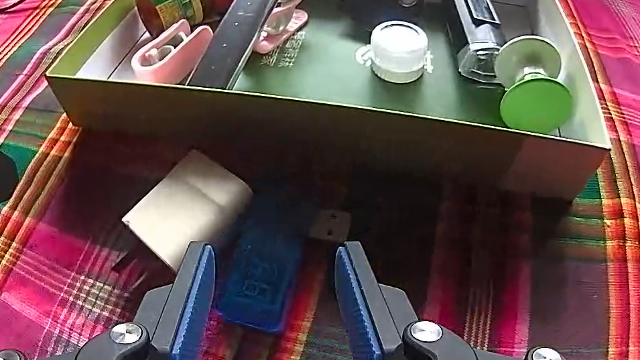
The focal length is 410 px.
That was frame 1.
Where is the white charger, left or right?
left
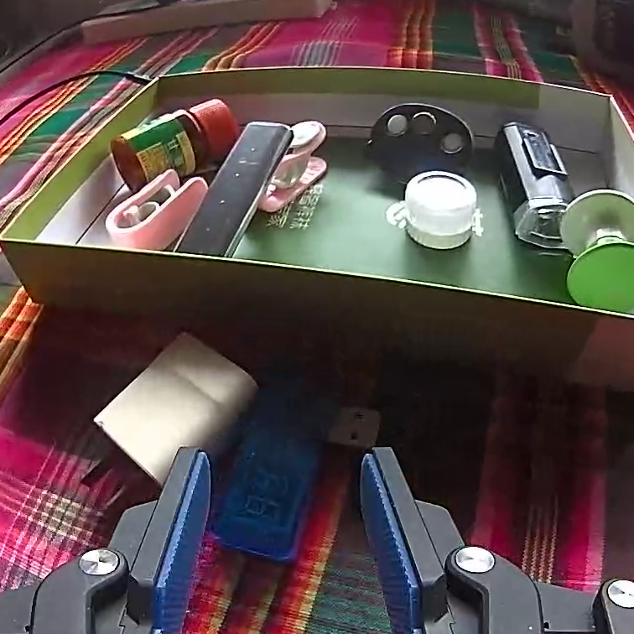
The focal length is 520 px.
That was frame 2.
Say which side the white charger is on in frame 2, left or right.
left
